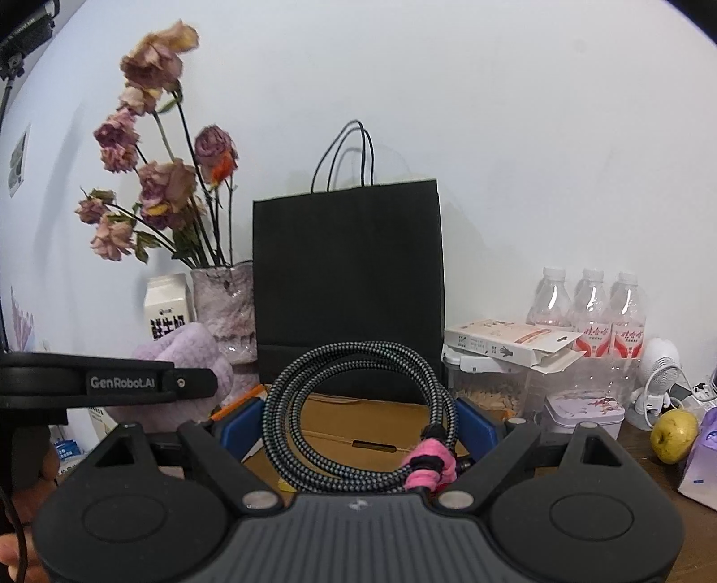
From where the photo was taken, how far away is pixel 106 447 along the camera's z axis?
0.212 ft

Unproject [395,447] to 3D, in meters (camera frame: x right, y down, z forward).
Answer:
(0.046, 0.161, 0.414)

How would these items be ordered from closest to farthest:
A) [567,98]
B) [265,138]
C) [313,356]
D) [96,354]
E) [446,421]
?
1. [446,421]
2. [313,356]
3. [567,98]
4. [265,138]
5. [96,354]

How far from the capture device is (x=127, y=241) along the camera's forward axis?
0.400m

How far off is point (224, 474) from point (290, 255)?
38.1cm

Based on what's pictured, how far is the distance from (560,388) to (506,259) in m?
0.199

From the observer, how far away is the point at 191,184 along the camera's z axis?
0.373 m

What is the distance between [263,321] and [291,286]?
2.72 inches

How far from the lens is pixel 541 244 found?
16.49 inches

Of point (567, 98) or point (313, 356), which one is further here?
point (567, 98)

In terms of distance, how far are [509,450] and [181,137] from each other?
0.766 metres

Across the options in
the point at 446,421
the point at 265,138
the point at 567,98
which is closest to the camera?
the point at 446,421

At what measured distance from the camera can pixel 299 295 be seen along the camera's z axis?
42.7 centimetres

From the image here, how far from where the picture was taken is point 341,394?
0.432 m

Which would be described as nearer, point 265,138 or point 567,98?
point 567,98

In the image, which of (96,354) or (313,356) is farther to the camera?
(96,354)

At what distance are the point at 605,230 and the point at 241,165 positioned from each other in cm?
61.4

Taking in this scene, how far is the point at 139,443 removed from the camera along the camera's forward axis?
69 millimetres

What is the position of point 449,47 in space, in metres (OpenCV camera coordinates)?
(0.141, -0.437, 0.377)

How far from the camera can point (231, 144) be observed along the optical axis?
338 millimetres

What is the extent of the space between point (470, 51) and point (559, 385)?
52.2 cm

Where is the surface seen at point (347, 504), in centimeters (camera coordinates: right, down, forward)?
(-0.2, 3.3, 5.5)

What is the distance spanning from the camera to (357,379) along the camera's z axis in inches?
16.58
